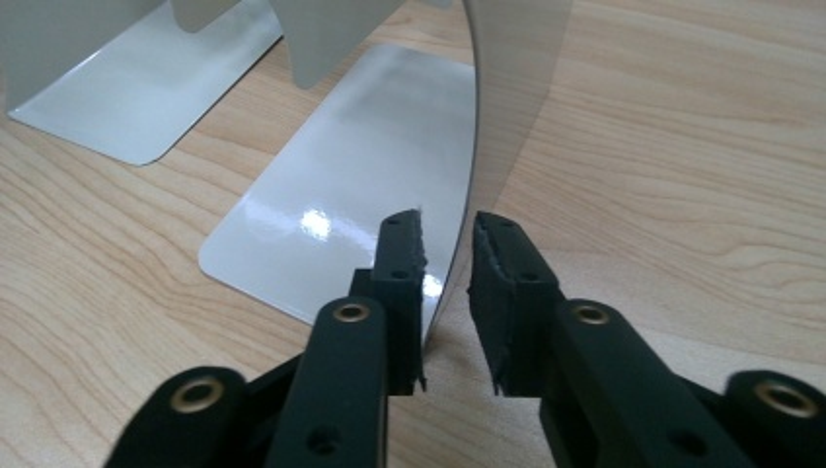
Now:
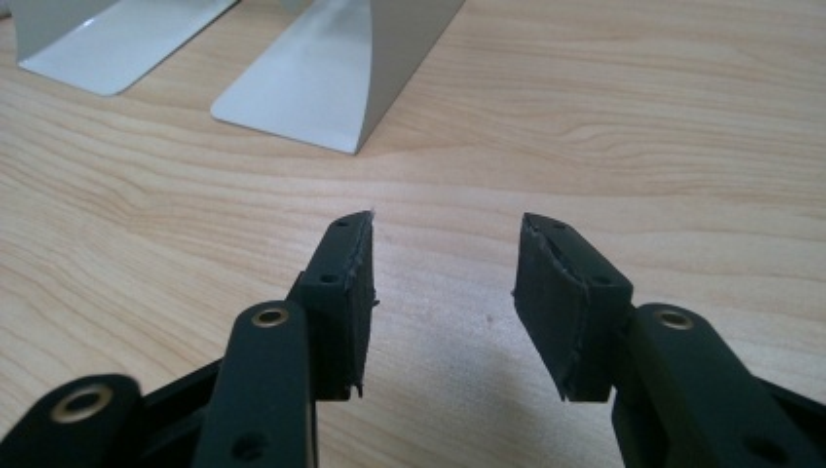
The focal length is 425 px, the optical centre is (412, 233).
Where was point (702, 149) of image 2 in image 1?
out of view
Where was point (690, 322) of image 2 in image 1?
on the gripper
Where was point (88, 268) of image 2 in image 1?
[116, 363]
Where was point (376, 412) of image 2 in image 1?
out of view
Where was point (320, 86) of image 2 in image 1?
[408, 140]
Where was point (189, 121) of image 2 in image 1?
[247, 166]
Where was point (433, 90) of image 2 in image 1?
[549, 165]
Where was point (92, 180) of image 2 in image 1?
[127, 232]
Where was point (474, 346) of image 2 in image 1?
out of view
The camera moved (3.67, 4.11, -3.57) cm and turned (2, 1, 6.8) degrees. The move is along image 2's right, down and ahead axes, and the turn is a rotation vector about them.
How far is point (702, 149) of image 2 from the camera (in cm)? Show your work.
Same point in image 1: out of view, so can't triangulate
Depth by eye: about 16.5 cm
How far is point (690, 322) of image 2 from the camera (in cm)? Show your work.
Same point in image 1: it moves with the camera, so can't triangulate
Depth by eye: about 6.8 cm
